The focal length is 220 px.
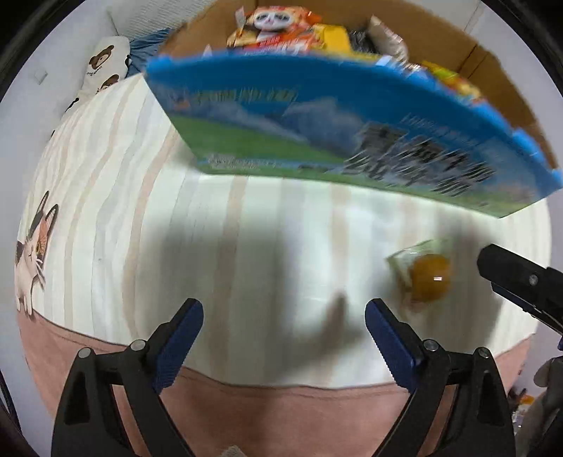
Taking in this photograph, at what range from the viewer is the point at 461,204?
0.529 feet

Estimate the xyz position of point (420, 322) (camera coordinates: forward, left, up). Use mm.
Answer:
(152, -122, -74)

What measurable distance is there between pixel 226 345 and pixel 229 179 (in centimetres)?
13.1

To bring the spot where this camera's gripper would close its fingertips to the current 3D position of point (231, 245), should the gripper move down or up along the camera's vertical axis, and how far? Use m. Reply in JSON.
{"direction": "up", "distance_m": 0.029}

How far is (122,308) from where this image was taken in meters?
0.145

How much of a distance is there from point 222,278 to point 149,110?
0.198 metres

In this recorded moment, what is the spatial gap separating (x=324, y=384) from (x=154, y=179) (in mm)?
230

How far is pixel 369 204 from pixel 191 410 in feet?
0.804

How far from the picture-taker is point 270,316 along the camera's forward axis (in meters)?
0.151

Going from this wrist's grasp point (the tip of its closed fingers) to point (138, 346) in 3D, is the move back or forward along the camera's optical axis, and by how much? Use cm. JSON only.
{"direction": "back", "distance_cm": 6.8}

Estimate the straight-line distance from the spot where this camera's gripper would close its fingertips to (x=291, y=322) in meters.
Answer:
0.034

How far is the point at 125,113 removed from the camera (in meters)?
0.167

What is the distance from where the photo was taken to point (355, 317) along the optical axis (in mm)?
152

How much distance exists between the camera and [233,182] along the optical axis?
0.547ft

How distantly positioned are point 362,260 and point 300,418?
150 millimetres

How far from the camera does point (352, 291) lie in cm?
15.5

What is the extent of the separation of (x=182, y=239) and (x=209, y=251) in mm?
25

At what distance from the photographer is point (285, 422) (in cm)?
14.0

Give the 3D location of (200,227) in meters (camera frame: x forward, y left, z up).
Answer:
(0.161, 0.064, 0.008)

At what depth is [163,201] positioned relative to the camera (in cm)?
16.2

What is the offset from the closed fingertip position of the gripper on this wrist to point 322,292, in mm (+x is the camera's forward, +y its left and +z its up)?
(24, -29, -5)

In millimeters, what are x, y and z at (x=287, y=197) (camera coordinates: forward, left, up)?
(165, -4, 32)
